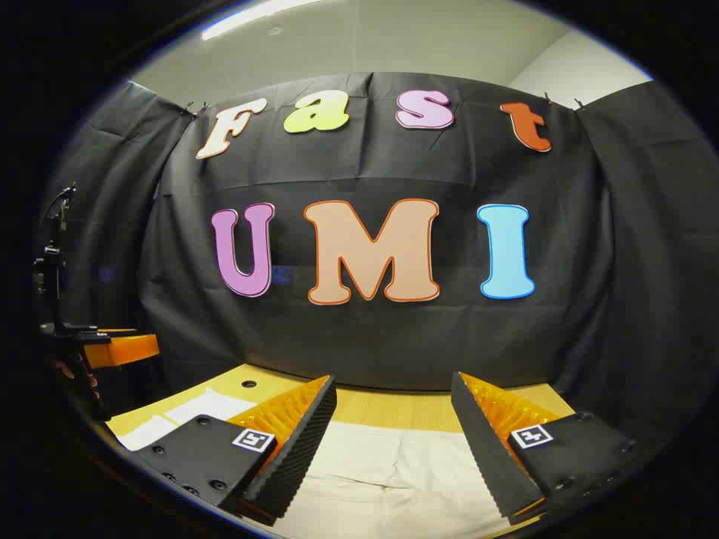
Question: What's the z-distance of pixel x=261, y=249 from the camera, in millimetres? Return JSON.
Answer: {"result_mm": 662}

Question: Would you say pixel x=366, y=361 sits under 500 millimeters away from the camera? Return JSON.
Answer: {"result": false}

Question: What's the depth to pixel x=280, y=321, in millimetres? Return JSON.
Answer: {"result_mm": 695}

